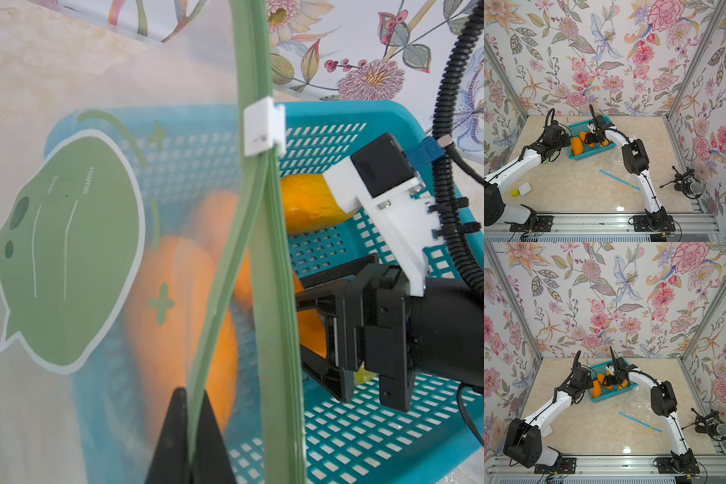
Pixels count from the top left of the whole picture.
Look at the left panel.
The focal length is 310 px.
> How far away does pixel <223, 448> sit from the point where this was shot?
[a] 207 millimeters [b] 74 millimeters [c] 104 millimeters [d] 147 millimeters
[b] 74 millimeters
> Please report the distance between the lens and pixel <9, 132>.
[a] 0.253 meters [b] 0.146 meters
[a] 0.253 meters
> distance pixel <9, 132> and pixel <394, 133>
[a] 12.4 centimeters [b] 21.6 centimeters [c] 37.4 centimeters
[c] 37.4 centimeters
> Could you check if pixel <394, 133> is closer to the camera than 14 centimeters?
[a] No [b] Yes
[a] No
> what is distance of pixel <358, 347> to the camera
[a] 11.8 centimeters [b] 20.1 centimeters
[b] 20.1 centimeters
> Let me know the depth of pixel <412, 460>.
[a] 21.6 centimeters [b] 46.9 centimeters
[a] 21.6 centimeters
